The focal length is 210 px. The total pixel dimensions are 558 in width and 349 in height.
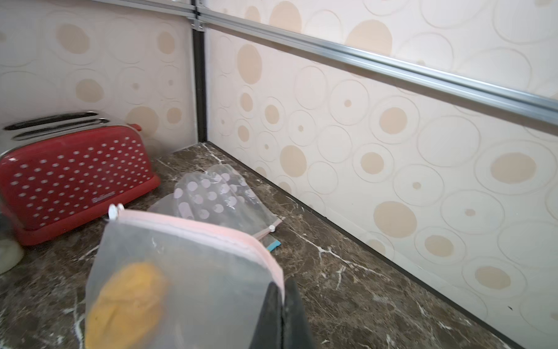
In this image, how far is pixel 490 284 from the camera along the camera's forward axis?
47.2cm

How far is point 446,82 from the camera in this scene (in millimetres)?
374

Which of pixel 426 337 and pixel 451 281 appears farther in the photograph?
pixel 451 281

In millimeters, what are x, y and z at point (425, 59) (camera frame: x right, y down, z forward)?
(283, -207, 394)

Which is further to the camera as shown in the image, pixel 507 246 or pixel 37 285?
pixel 507 246

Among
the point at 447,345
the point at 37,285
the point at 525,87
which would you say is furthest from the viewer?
the point at 447,345

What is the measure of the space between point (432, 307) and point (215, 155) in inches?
30.55

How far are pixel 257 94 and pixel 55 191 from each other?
0.530 meters

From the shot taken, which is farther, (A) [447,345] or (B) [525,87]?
(A) [447,345]

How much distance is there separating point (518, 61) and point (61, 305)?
86.0 centimetres

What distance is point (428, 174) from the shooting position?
471 millimetres

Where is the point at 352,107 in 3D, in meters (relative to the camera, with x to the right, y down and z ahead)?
(0.184, -0.156, 0.513)

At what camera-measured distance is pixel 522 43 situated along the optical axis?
321 millimetres

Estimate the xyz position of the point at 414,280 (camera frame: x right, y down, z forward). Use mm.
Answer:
(352, 257, 534)

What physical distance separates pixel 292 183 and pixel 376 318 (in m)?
0.413

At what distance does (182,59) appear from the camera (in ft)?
2.327

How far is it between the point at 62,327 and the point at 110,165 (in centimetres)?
28.8

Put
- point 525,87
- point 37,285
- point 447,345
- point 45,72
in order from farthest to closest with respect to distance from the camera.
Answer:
point 45,72 → point 447,345 → point 37,285 → point 525,87

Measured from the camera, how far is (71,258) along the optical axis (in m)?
0.426

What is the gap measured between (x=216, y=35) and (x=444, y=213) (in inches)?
31.85

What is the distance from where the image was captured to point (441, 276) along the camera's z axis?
532 mm

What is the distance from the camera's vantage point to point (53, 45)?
467 mm

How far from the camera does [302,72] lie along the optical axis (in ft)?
1.818
